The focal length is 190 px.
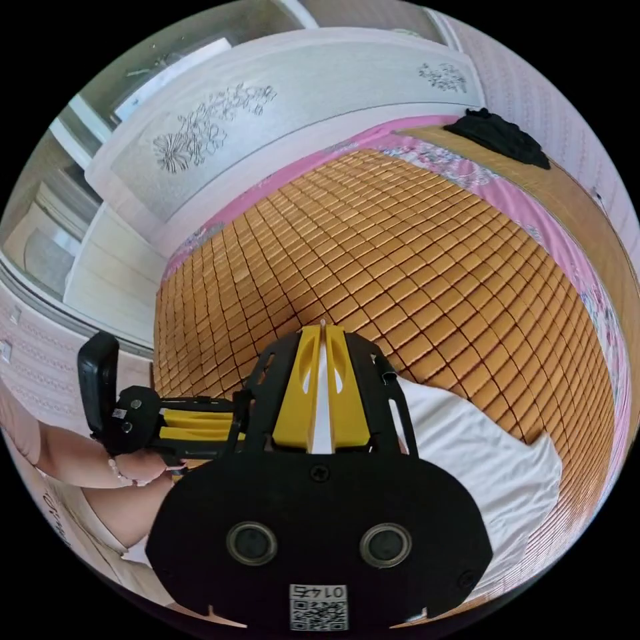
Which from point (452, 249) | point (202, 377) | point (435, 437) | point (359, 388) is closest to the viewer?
point (359, 388)

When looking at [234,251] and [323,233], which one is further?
[234,251]

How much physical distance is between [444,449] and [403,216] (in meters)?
0.320

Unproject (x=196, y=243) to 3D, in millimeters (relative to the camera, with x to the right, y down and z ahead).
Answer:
(-388, -262, 481)

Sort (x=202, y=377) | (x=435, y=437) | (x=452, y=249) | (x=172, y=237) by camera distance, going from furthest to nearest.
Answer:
1. (x=172, y=237)
2. (x=202, y=377)
3. (x=452, y=249)
4. (x=435, y=437)

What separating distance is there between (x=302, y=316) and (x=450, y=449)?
0.227m

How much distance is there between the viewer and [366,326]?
207 millimetres

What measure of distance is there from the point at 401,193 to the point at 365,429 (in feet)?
1.253

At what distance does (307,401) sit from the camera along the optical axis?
7.1 cm

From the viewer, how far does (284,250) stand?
12.11 inches

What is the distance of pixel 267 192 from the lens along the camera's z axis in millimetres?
436

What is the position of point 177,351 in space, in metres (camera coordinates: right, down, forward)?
(-0.285, 0.050, 0.309)

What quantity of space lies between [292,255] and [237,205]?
38.1cm

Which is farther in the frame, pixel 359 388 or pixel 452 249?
pixel 452 249

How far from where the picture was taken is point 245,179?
18.55 inches

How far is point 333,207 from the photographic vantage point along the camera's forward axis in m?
0.314

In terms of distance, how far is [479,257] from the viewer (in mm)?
188

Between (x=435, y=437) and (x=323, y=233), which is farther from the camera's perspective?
(x=323, y=233)

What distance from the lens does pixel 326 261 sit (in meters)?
0.264

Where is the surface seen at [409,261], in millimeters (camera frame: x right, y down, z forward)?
(119, -85, 221)

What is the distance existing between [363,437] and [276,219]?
41.8 centimetres

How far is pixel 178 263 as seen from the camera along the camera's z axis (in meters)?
0.483

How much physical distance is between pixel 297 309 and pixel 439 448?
231mm
